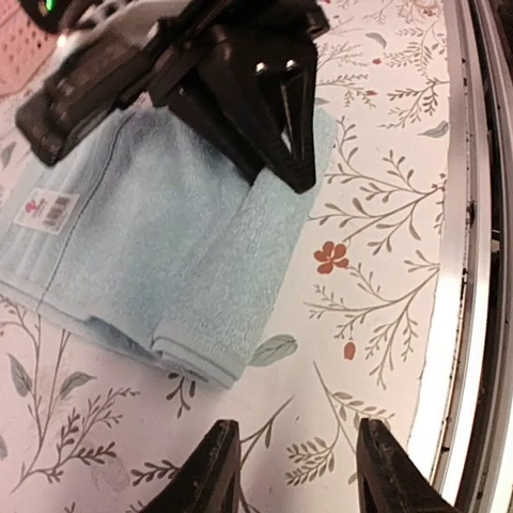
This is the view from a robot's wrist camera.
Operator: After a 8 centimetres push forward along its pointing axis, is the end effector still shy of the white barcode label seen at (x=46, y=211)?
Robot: Yes
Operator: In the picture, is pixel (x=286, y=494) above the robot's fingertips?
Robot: No
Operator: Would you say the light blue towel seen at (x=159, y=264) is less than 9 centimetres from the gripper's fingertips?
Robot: No
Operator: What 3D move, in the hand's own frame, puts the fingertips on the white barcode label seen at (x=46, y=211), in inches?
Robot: 6.8 inches to the left, 0.9 inches up, 5.4 inches forward
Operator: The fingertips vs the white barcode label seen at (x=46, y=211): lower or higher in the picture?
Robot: Lower
